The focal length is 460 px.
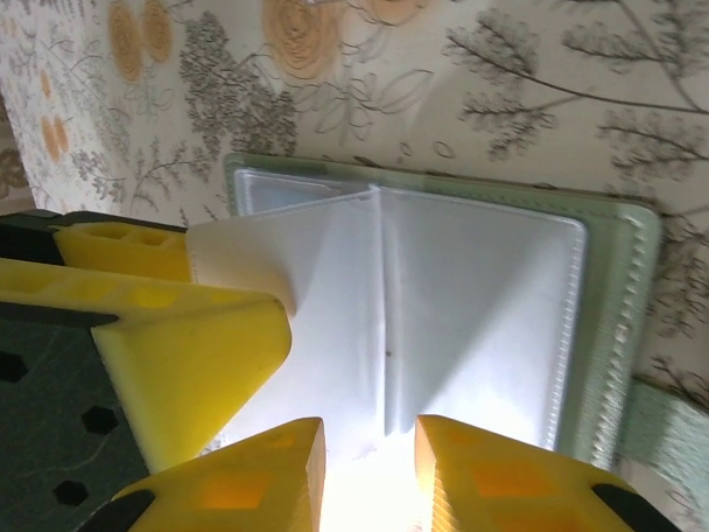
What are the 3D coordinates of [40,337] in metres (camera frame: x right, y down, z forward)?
(-0.053, 0.012, 0.077)

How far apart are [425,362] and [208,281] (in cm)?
7.1

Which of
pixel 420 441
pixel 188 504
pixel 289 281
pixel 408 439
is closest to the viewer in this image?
pixel 188 504

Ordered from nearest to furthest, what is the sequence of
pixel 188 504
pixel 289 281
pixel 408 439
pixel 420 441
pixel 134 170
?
pixel 188 504
pixel 420 441
pixel 289 281
pixel 408 439
pixel 134 170

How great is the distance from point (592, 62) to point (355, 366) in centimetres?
10.7

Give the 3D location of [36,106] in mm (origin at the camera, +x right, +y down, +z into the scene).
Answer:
(-281, -141, 404)

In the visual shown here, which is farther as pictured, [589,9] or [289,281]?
[289,281]

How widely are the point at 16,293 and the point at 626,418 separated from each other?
0.14 meters

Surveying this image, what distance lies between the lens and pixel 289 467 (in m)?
0.07

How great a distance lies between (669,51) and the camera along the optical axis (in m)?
0.08

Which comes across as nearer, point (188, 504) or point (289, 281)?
point (188, 504)

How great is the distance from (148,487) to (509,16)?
4.51 inches

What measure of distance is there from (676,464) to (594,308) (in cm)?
4.1

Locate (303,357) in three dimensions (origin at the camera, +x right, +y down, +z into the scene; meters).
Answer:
(-0.015, 0.027, 0.136)

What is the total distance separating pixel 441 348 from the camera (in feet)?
0.45

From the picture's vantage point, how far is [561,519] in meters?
0.06

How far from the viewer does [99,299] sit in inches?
3.65

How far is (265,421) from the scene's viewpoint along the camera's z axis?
0.13m

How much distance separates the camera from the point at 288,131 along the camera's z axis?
0.17 m

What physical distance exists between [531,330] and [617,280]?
0.084 ft

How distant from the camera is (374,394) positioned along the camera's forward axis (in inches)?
6.30

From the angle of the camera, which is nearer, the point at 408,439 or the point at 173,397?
the point at 173,397

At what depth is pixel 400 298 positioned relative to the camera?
143mm
